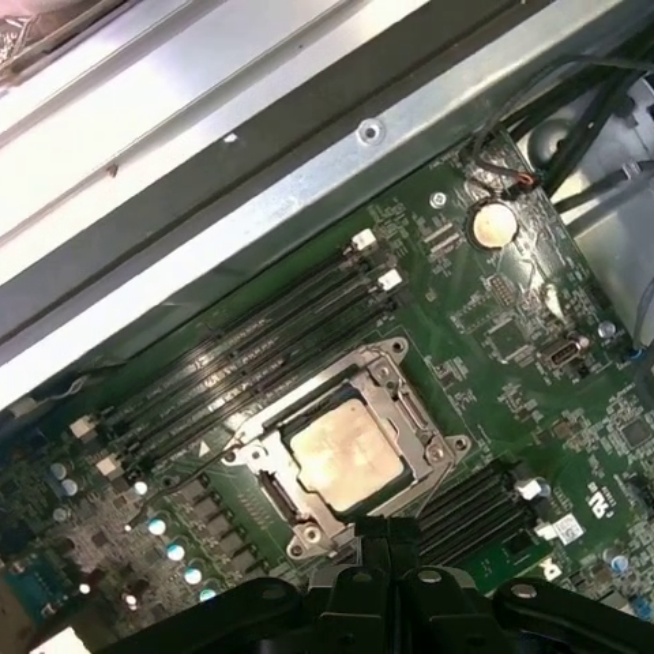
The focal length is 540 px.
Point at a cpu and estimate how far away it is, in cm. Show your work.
Pixel: (349, 457)
Endpoints: (316, 419), (369, 496)
Size in pixels = sqrt((369 - 316)**2 + (496 - 419)**2) = 93 px
True size ~ 4.5 cm
Depth = focal length * true size / size in pixels = 540 * 4.5 / 93 = 26.1 cm
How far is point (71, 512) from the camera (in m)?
0.256
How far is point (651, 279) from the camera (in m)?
0.271
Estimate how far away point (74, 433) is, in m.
0.253
